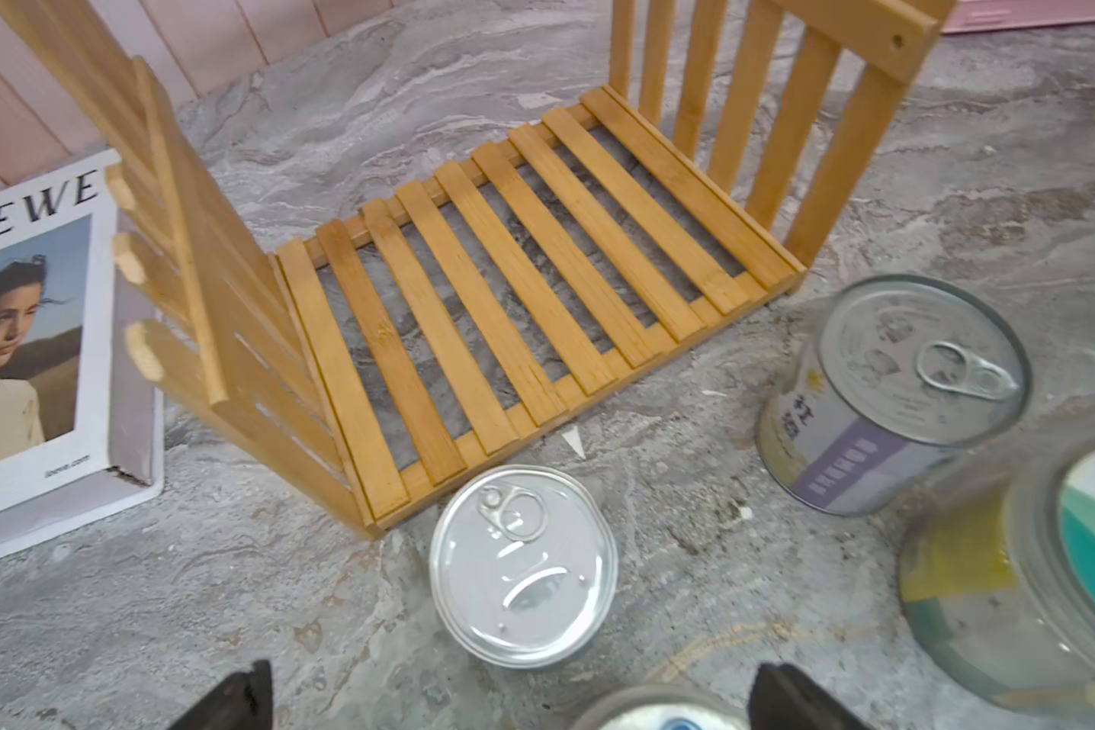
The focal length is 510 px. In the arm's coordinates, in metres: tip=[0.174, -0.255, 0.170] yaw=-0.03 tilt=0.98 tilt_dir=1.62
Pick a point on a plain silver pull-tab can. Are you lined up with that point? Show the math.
Plain silver pull-tab can: at (521, 565)
Going straight down, the gripper lands at: (553, 693)
Error right in the picture: about -0.008 m
Error up in the picture: about 0.042 m
Picture right, in the arm's axes = (cos(yaw), sin(yaw)) = (cos(-0.03), sin(-0.03)) = (1.000, -0.030)
Picture up, in the arm's axes = (-sin(yaw), cos(yaw)) = (0.030, 1.000)
Move = error right * picture right + error up * picture up = -0.008 * (1.000, -0.030) + 0.042 * (0.030, 1.000) = (-0.007, 0.042) m
New position = tip + move = (0.174, -0.255) + (-0.007, 0.042) = (0.167, -0.213) m
Distance to move = sqrt((-0.007)^2 + 0.042^2) = 0.043 m
Lined up (within 0.02 m)? 0.043 >= 0.02, so no
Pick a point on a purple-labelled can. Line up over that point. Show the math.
Purple-labelled can: at (891, 393)
Going straight down, the gripper lands at: (553, 693)
Error right in the picture: about 0.139 m
Error up in the picture: about 0.094 m
Picture right, in the arm's axes = (cos(yaw), sin(yaw)) = (cos(-0.03), sin(-0.03)) = (1.000, -0.030)
Picture up, in the arm's axes = (-sin(yaw), cos(yaw)) = (0.030, 1.000)
Move = error right * picture right + error up * picture up = 0.139 * (1.000, -0.030) + 0.094 * (0.030, 1.000) = (0.142, 0.090) m
New position = tip + move = (0.174, -0.255) + (0.142, 0.090) = (0.316, -0.165) m
Distance to move = sqrt(0.142^2 + 0.090^2) = 0.168 m
Lined up before the move (within 0.02 m)? 0.168 >= 0.02, so no
